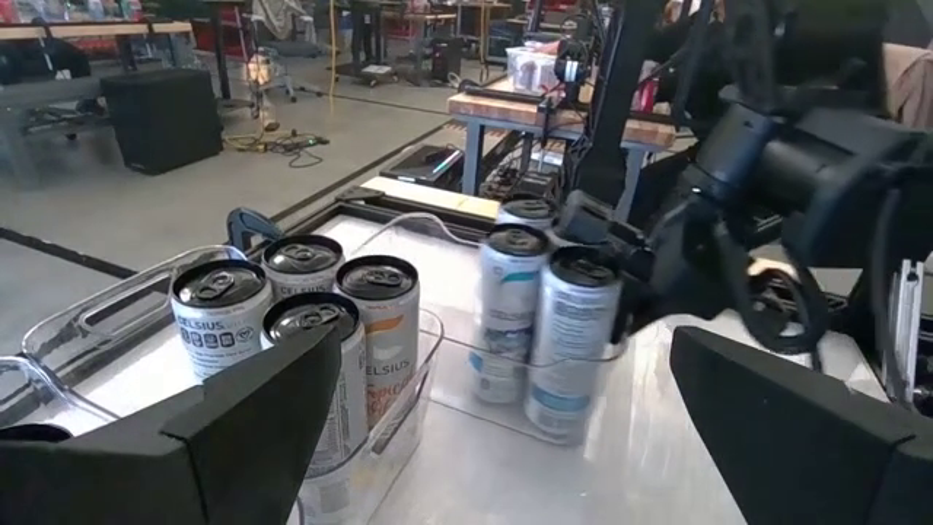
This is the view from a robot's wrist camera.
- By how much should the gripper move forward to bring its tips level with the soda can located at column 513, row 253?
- About 24.3 cm.
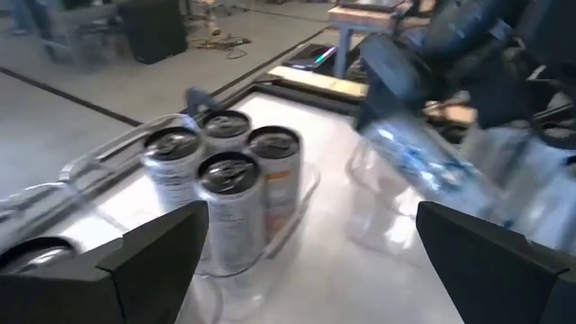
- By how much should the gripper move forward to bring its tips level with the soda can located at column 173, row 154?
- About 15.8 cm.
